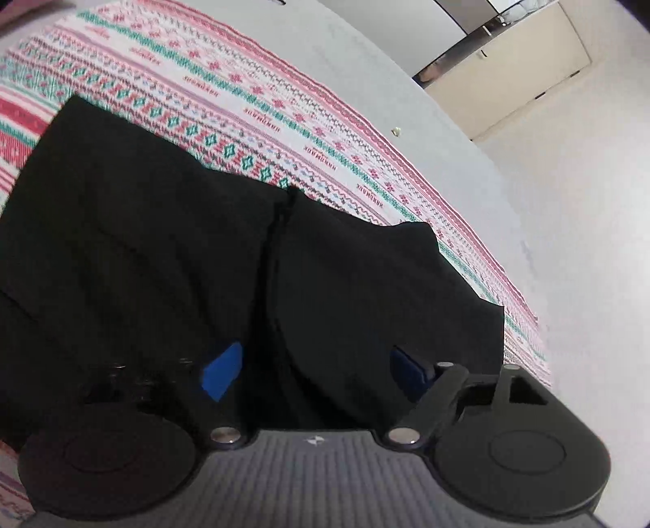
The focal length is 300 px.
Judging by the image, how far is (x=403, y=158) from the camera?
43.8cm

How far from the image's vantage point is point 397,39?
4.287ft

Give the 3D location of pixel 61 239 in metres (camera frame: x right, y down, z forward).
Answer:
(-0.127, -0.016, 0.107)

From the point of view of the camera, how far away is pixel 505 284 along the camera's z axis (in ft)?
1.82

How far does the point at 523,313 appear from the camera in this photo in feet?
1.98

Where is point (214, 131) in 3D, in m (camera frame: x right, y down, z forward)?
(-0.083, -0.112, 0.211)

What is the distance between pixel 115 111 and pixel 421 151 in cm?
51.0

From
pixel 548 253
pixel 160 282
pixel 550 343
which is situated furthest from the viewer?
pixel 548 253

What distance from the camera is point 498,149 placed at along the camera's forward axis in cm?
194.5

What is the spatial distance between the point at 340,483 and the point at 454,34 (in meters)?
2.00

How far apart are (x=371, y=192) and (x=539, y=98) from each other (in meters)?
2.55

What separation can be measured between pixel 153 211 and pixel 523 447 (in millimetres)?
187

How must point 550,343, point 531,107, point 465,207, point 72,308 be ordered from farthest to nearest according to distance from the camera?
point 531,107 → point 550,343 → point 465,207 → point 72,308

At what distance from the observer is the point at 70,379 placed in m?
0.09

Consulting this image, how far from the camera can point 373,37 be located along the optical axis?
132.2cm

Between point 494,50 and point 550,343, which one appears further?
point 494,50

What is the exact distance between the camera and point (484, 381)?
0.265 ft

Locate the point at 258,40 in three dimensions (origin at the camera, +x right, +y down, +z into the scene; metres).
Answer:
(-0.085, -0.331, 0.328)

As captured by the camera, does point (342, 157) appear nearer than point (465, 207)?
Yes

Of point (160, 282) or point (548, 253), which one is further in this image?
point (548, 253)

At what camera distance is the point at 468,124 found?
2.00 m

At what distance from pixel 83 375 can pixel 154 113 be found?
0.615ft

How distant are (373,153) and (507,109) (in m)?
2.36
